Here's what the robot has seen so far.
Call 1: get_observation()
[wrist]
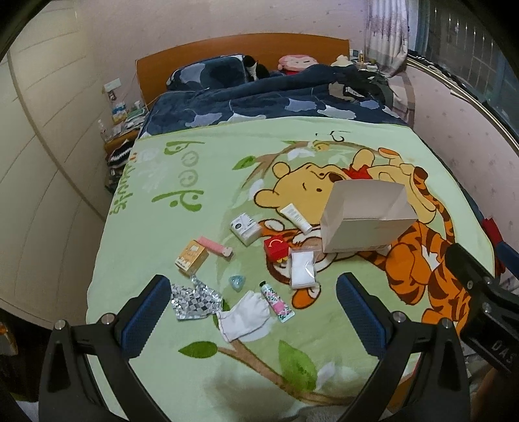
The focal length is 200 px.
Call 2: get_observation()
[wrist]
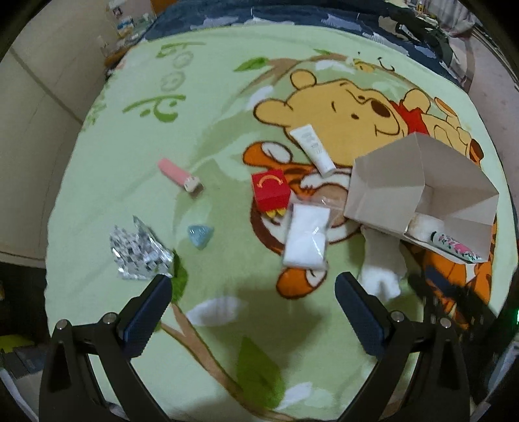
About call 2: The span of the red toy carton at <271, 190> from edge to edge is 5.4 cm.
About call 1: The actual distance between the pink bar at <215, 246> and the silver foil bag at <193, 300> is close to 15.5 cm.
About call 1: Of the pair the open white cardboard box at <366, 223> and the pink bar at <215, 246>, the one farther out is the pink bar.
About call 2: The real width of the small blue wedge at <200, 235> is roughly 3.6 cm.
